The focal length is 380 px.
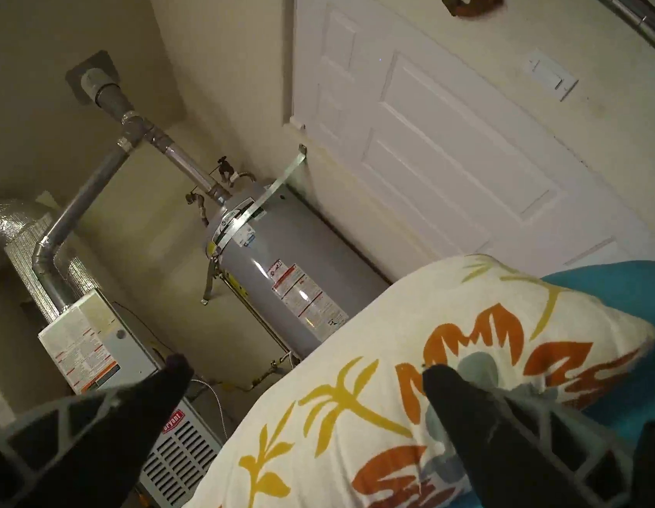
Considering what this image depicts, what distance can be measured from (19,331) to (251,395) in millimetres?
1470

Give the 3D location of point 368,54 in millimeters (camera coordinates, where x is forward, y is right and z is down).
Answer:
(1219, 137, -648)

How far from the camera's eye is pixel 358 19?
115.0 cm

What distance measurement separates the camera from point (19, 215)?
1.940m

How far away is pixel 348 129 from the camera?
5.135 ft

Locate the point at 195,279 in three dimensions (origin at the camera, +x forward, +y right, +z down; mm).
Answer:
(2483, -881, 161)

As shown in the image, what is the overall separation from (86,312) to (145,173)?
1.381 metres

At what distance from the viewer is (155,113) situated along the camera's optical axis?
105.27 inches

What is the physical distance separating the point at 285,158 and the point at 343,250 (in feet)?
2.024

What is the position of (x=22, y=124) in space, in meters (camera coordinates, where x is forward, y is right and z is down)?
(1.962, -1.795, -0.791)

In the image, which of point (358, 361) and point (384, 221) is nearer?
point (358, 361)

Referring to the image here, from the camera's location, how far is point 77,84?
2.068m

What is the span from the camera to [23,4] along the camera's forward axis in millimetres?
1508

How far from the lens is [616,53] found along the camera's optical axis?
26.22 inches

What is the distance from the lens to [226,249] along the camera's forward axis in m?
2.051

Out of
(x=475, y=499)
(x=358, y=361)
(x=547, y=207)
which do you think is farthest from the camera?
(x=547, y=207)

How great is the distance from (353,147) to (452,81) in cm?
62.4

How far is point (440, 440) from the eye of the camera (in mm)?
159

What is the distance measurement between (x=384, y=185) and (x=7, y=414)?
1.936 meters

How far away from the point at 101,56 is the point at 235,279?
156.3 centimetres

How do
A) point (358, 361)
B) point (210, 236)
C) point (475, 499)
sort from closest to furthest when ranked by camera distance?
point (475, 499), point (358, 361), point (210, 236)

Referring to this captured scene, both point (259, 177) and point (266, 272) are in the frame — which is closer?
point (266, 272)

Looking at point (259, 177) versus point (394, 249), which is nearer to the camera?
point (394, 249)
